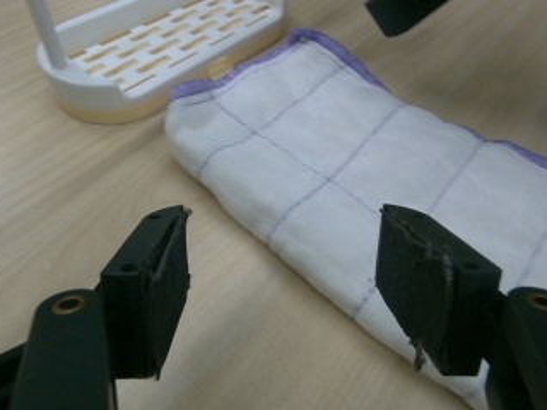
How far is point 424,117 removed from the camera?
0.667 ft

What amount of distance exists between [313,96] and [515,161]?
0.11m

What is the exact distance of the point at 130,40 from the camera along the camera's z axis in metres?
0.22

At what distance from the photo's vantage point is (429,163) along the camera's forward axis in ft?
0.62

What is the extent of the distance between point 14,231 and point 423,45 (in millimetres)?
278

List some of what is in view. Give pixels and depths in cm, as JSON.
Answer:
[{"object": "rack", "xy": [149, 52], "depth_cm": 21.1}]

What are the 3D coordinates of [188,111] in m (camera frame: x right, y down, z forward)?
(-0.041, -0.045, 0.178)

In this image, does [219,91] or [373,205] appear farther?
[219,91]

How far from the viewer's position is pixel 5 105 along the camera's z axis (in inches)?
7.55

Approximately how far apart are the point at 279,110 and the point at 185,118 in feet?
0.17

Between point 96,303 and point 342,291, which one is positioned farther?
point 342,291

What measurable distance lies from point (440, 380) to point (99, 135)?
0.19m

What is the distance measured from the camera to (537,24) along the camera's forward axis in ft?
1.00

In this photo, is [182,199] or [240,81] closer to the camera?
[182,199]

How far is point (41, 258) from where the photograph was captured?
0.15m

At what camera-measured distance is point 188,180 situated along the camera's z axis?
179mm

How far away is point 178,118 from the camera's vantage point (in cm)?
17.4

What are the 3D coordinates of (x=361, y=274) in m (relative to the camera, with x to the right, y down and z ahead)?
(0.035, 0.027, 0.148)
